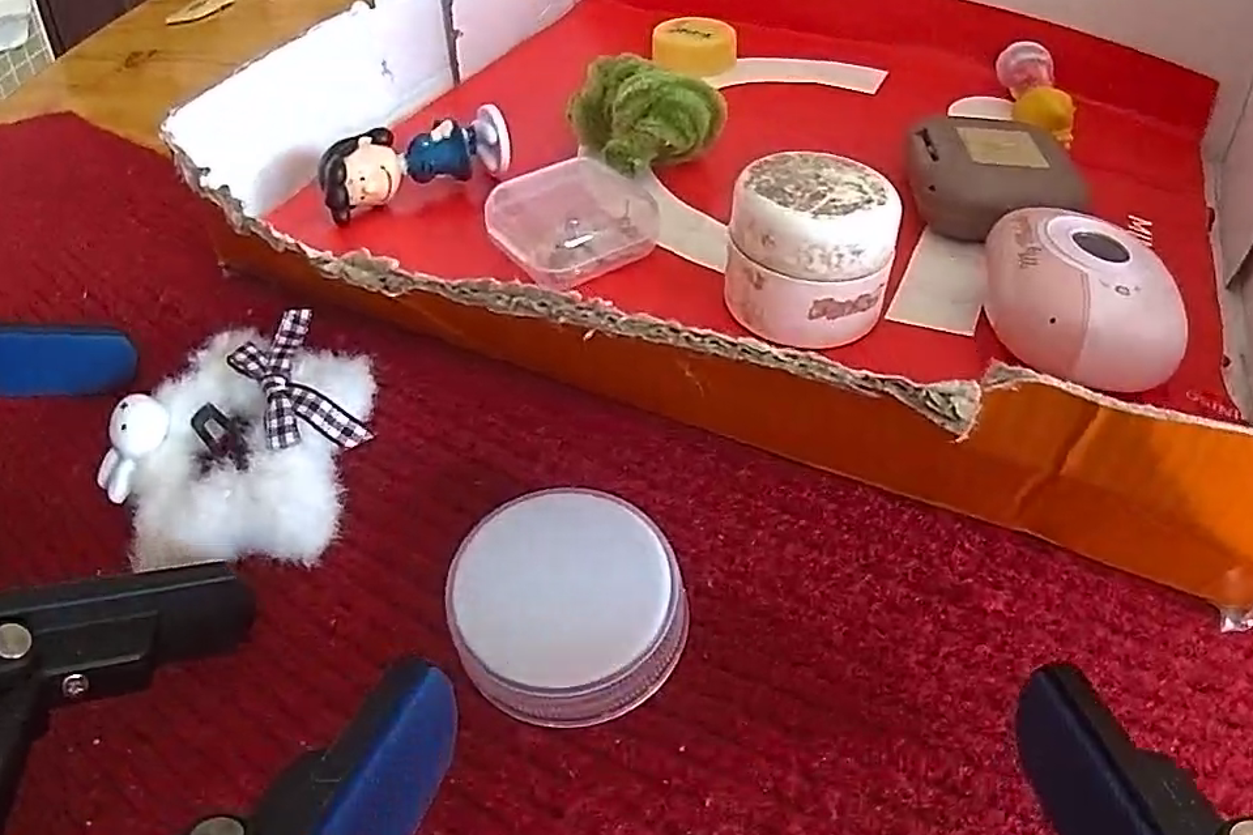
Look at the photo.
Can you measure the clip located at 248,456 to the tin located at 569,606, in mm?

Around 79 millimetres.

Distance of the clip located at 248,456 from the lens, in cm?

The camera is 14.3 centimetres from the clip located at 248,456.

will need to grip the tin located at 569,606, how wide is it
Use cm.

That'd be about 3.8 centimetres.

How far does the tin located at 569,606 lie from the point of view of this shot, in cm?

12.2 centimetres, roughly.

